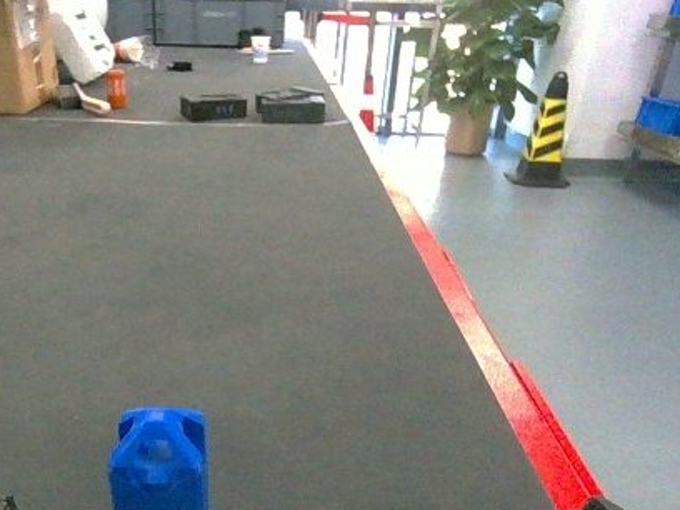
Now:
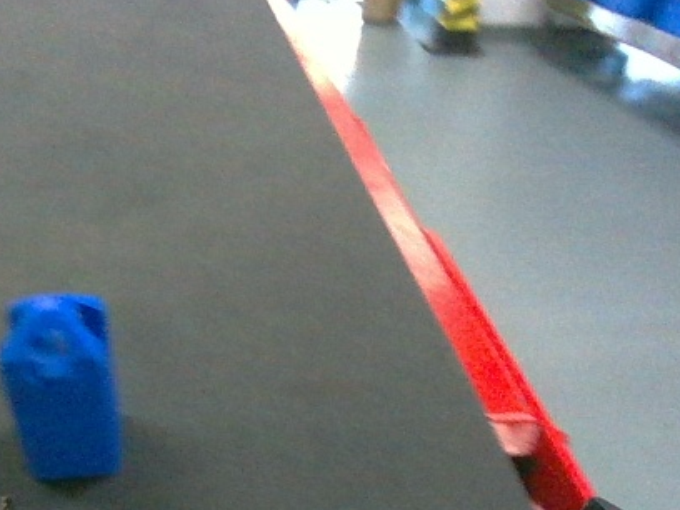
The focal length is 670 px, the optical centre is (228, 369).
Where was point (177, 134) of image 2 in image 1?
[271, 260]
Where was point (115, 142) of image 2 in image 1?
[214, 266]
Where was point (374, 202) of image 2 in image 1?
[460, 331]
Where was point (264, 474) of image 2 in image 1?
out of view
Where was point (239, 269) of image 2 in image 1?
[326, 389]
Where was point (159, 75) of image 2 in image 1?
[256, 207]
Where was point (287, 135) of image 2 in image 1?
[375, 265]
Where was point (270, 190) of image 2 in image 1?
[358, 316]
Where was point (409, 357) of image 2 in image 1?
[493, 485]
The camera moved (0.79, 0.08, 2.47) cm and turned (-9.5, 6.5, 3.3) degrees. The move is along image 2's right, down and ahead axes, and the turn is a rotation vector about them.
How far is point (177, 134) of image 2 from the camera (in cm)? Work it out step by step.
Match in image 1: (271, 260)
Lens distortion: small
Without the rotation = (271, 260) rotated by (9.5, -6.5, -3.3) degrees = (185, 141)
Disparity in x = 185 - 177 = 8 px, too small to triangulate
Depth by eye: about 71.1 cm
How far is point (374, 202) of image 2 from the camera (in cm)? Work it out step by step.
Match in image 1: (460, 331)
Lens distortion: small
Without the rotation = (460, 331) rotated by (9.5, -6.5, -3.3) degrees = (377, 209)
Disparity in y = 209 - 202 = 7 px, too small to triangulate
Depth by eye: about 60.2 cm
